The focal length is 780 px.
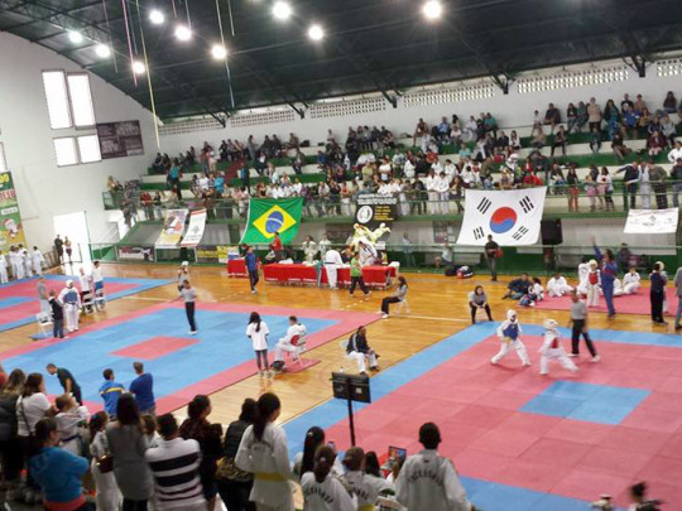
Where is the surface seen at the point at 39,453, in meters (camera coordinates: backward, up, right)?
(-7.15, -1.83, -2.78)

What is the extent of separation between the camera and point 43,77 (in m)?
40.1

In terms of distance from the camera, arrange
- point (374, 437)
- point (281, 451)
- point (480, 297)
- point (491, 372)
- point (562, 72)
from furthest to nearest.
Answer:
1. point (562, 72)
2. point (480, 297)
3. point (491, 372)
4. point (374, 437)
5. point (281, 451)

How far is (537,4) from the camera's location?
2602 centimetres

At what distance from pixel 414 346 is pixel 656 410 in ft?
21.5

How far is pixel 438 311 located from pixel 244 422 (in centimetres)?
1515

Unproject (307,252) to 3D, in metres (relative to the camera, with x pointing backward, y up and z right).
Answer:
(-29.39, 0.10, -1.27)

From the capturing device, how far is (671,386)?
567 inches

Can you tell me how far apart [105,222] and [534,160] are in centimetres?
2582

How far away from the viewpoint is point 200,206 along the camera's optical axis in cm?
3653

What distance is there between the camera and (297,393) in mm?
16250

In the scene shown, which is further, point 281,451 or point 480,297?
point 480,297

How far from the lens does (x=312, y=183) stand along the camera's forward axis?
35.9 meters

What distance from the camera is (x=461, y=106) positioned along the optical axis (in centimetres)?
3316

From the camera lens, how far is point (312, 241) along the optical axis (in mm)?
31422

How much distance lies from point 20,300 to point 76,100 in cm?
1473

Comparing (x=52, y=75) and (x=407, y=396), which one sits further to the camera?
(x=52, y=75)

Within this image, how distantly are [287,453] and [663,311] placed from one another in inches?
589

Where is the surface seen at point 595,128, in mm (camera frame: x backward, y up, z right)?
(-28500, 4686, 9349)

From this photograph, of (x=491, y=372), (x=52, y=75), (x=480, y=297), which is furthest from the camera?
(x=52, y=75)

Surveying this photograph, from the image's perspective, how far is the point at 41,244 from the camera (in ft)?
132

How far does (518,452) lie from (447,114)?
919 inches

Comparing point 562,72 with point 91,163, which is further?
point 91,163
